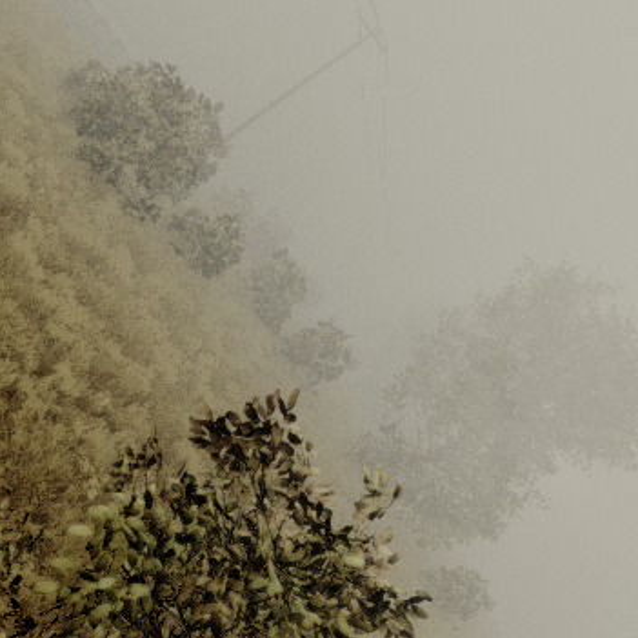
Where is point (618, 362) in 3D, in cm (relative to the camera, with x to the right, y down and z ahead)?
(1213, 201, 2520)

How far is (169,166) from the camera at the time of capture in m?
15.1

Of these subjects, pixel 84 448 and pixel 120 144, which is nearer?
pixel 84 448

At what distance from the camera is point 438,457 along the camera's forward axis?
27848 millimetres

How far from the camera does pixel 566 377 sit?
2552 cm

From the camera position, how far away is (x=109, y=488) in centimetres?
420

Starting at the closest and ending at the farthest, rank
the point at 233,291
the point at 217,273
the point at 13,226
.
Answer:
the point at 13,226 → the point at 217,273 → the point at 233,291

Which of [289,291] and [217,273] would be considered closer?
[217,273]

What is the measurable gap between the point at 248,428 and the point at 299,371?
2299cm

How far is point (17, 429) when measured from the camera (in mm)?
5137

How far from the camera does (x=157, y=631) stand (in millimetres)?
3576

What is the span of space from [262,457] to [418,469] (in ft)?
76.0

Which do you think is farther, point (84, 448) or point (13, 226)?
point (13, 226)

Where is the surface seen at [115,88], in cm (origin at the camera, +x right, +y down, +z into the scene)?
(-469, -513, 1372)

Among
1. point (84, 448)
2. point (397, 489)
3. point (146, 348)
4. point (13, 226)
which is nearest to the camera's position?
point (397, 489)

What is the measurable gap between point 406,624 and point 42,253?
7.48m

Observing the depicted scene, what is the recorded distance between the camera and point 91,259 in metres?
10.7

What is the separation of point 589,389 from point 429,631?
1318 centimetres

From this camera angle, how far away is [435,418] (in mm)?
28755

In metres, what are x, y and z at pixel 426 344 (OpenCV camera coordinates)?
(5.77, 1.63, 33.01)

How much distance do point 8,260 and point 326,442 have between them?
1560cm

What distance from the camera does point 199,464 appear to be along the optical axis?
8.10 meters

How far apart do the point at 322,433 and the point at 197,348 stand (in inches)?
364
